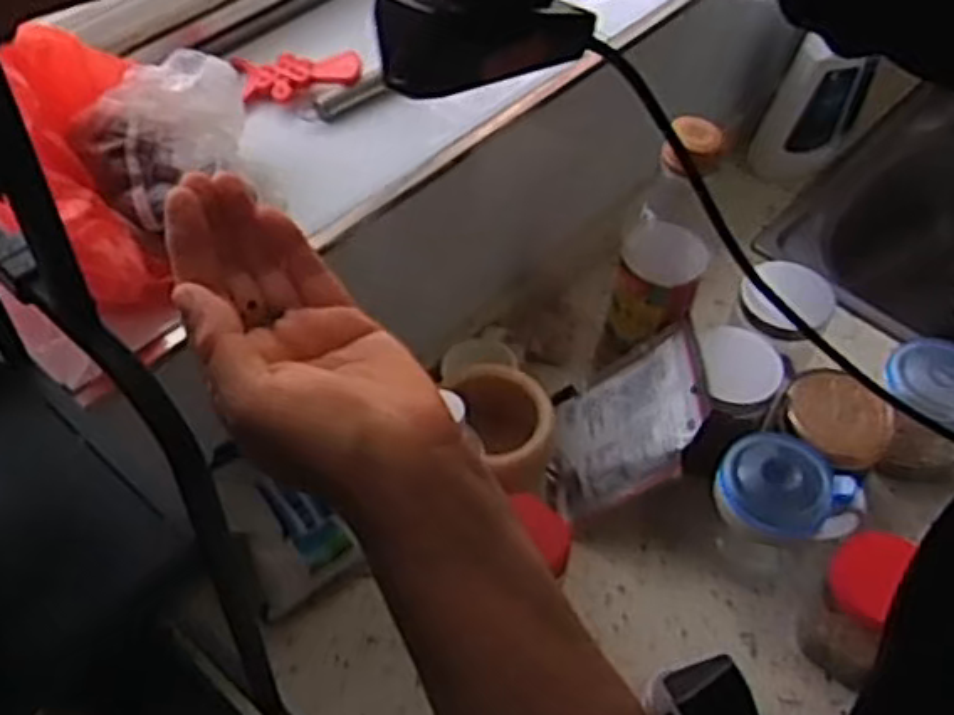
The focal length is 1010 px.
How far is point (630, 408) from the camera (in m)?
0.805
